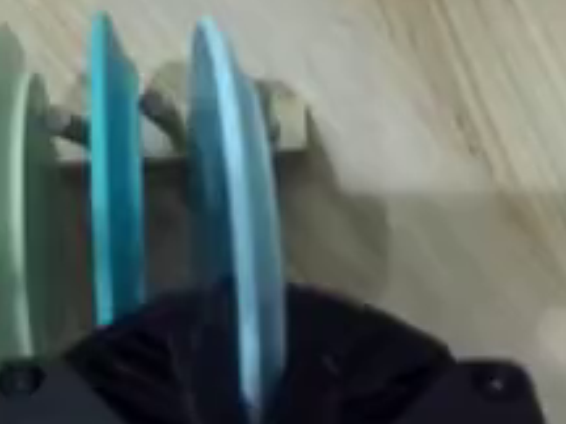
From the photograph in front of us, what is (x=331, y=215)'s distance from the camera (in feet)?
0.998

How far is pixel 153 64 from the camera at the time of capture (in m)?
0.308

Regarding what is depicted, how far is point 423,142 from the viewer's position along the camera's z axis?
0.305 metres

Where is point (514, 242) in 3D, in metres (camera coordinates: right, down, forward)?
(0.072, 0.010, 0.302)

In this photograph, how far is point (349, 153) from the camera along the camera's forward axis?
30.5cm

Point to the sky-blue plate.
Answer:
(234, 202)

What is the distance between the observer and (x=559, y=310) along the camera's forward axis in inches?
11.83

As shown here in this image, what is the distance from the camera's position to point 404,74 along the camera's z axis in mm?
307

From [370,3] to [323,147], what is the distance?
4.8 cm

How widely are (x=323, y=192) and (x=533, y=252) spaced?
68 millimetres

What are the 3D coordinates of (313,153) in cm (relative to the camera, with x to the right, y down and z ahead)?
(0.9, -1.9, 30.6)

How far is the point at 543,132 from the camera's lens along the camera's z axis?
0.998 feet

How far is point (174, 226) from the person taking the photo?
0.293 m
